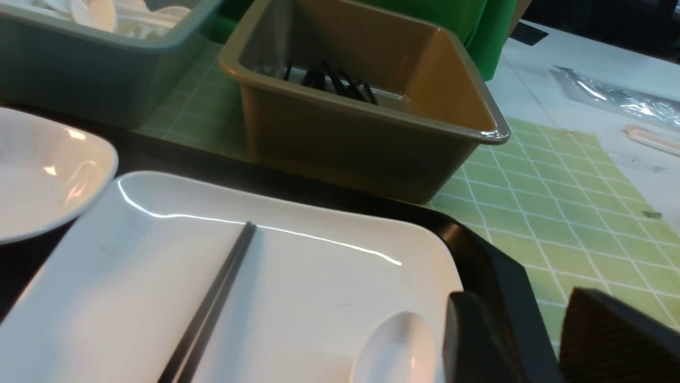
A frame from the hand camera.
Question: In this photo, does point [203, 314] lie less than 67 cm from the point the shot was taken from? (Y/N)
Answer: Y

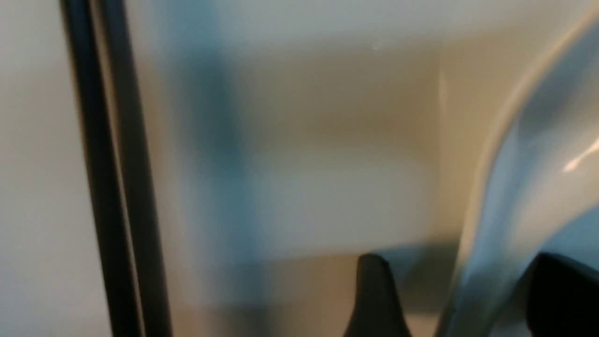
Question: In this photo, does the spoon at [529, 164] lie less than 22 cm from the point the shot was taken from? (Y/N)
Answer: Y

